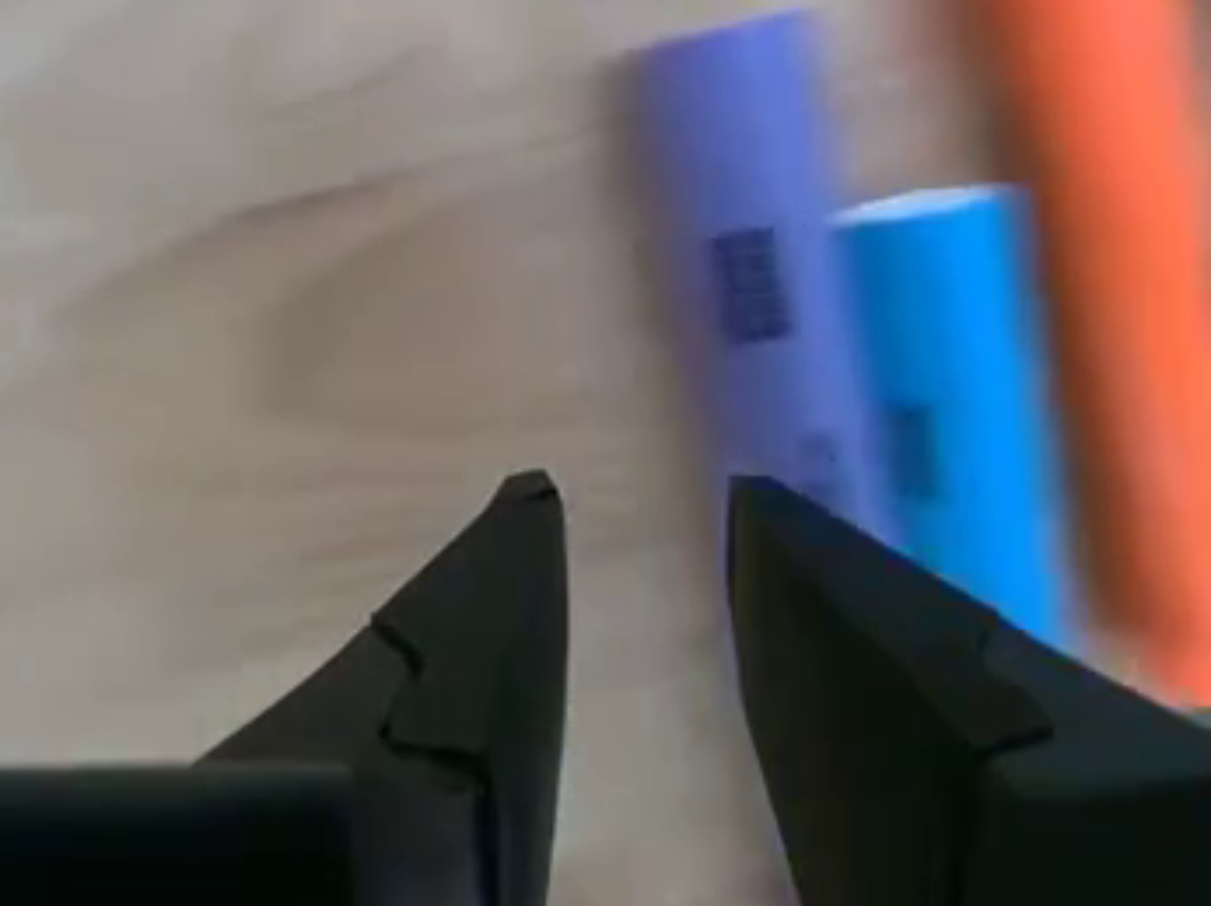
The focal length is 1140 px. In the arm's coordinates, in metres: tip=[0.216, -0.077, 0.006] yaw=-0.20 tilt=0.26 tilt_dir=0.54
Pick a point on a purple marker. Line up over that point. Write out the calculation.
Purple marker: at (750, 274)
Where the gripper would land: (589, 461)
Error right in the picture: about 0.015 m
Error up in the picture: about 0.021 m
Picture right, in the arm's axes = (cos(yaw), sin(yaw)) = (cos(-0.20), sin(-0.20)) = (0.980, -0.199)
Picture up, in the arm's axes = (-sin(yaw), cos(yaw)) = (0.199, 0.980)
Move = error right * picture right + error up * picture up = 0.015 * (0.980, -0.199) + 0.021 * (0.199, 0.980) = (0.019, 0.018) m
Goal = tip + move = (0.216, -0.077) + (0.019, 0.018) = (0.235, -0.059) m
Distance to move = sqrt(0.019^2 + 0.018^2) = 0.026 m
Lined up already (within 0.02 m)? 0.026 >= 0.02, so no
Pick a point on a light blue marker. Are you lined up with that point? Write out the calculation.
Light blue marker: at (943, 393)
Where the gripper would land: (589, 461)
Error right in the picture: about 0.035 m
Error up in the picture: about 0.009 m
Picture right, in the arm's axes = (cos(yaw), sin(yaw)) = (cos(-0.20), sin(-0.20)) = (0.980, -0.199)
Picture up, in the arm's axes = (-sin(yaw), cos(yaw)) = (0.199, 0.980)
Move = error right * picture right + error up * picture up = 0.035 * (0.980, -0.199) + 0.009 * (0.199, 0.980) = (0.036, 0.002) m
Goal = tip + move = (0.216, -0.077) + (0.036, 0.002) = (0.252, -0.075) m
Distance to move = sqrt(0.036^2 + 0.002^2) = 0.036 m
Lined up (within 0.02 m)? 0.036 >= 0.02, so no
